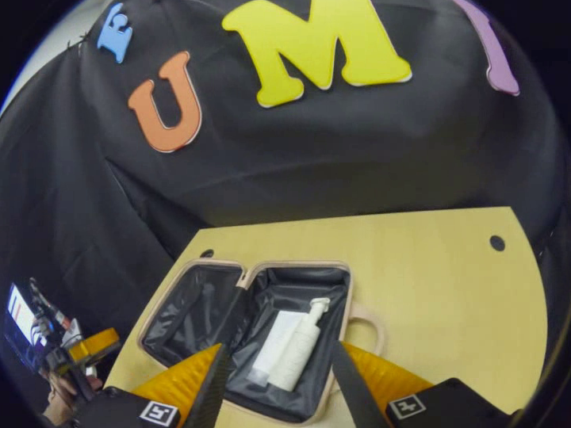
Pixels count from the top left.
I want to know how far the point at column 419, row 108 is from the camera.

It's about 426 millimeters away.

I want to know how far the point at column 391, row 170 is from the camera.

It's about 558 millimeters away.

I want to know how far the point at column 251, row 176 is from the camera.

It's about 693 millimeters away.

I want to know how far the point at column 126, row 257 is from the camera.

It's about 739 millimeters away.

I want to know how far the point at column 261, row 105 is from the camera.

It's about 557 millimeters away.

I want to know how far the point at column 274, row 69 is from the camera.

It's about 480 millimeters away.

